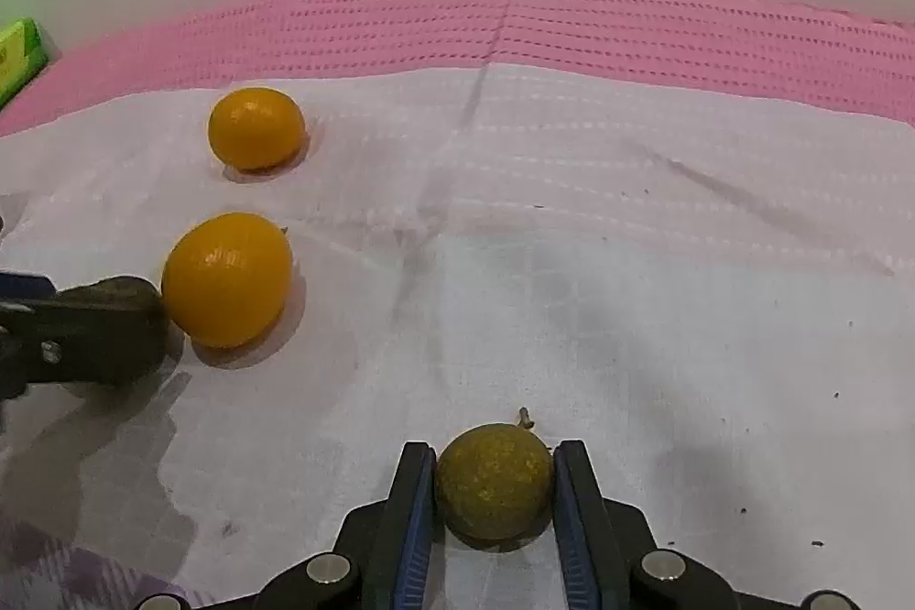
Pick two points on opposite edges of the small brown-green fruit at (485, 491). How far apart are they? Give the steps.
Real size ≈ 2.4 cm
Edges: (439, 507), (553, 469)
Size in the image = √((553 − 439)² + (507 − 469)²) = 120 px
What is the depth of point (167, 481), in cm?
12.9
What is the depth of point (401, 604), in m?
0.074
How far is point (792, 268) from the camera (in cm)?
16.4
